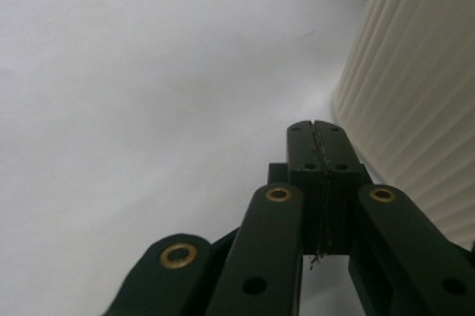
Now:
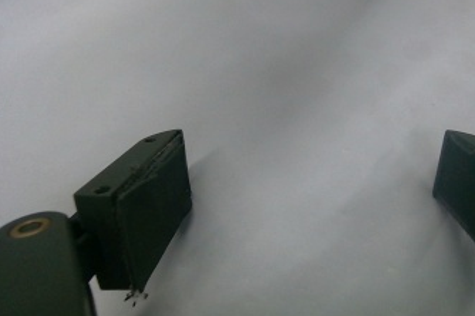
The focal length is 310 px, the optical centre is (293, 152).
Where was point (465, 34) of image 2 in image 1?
out of view
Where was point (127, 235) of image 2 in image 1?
on the gripper
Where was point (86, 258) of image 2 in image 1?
on the gripper
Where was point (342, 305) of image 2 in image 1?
out of view
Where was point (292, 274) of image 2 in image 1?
out of view
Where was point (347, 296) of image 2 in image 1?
out of view
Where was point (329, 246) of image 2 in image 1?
out of view
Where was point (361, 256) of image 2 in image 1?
out of view
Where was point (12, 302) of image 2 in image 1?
on the gripper
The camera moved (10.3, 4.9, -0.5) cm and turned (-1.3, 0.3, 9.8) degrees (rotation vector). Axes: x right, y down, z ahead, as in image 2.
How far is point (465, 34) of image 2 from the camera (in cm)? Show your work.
Match in image 1: out of view, so can't triangulate
Depth ~ 13.2 cm
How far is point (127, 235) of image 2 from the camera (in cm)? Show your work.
Match in image 1: it moves with the camera, so can't triangulate
Depth ~ 6.2 cm
